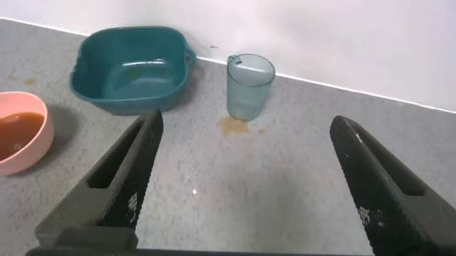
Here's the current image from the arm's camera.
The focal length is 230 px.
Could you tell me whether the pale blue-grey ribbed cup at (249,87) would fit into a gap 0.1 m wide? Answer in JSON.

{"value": true}

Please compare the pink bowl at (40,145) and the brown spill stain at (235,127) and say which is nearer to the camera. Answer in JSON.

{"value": "pink bowl"}

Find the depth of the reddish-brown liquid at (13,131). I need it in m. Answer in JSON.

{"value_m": 0.401}

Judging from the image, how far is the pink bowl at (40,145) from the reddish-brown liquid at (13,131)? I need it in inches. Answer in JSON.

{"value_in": 3.7}

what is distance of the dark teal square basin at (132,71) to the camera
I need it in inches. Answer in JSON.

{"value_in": 20.8}

